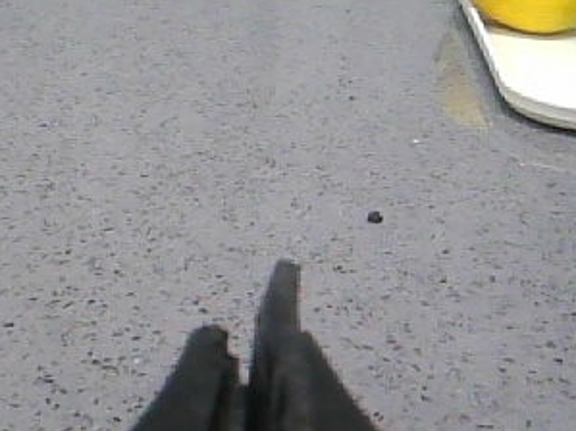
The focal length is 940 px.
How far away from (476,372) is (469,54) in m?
0.298

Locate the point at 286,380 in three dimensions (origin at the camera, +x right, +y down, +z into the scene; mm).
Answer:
(0, 18, 104)

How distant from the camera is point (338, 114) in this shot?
42.4 cm

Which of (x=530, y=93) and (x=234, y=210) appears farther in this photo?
(x=530, y=93)

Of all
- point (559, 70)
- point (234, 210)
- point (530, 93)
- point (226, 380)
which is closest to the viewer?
point (226, 380)

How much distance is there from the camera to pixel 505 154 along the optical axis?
39.5cm

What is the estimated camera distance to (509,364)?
0.264 m

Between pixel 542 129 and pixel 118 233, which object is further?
pixel 542 129

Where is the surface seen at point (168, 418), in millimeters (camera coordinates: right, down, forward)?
(-12, 20, 95)

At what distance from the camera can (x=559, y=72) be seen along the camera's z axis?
0.501 meters

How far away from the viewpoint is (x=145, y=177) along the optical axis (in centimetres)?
35.1

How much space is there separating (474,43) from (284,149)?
0.678 feet

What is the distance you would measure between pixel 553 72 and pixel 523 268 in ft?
0.719

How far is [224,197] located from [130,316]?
0.084 meters

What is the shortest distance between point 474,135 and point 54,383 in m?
0.236

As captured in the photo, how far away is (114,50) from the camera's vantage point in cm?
48.1

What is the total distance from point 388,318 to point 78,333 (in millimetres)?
89

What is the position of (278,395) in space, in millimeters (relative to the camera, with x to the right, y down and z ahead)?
(-1, 20, 104)

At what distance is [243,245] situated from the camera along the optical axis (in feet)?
1.021

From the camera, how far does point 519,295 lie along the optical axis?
0.297 m

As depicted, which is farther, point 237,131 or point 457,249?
point 237,131

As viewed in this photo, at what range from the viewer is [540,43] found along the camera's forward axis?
0.547m

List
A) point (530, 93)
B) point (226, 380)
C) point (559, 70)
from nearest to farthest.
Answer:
point (226, 380) → point (530, 93) → point (559, 70)
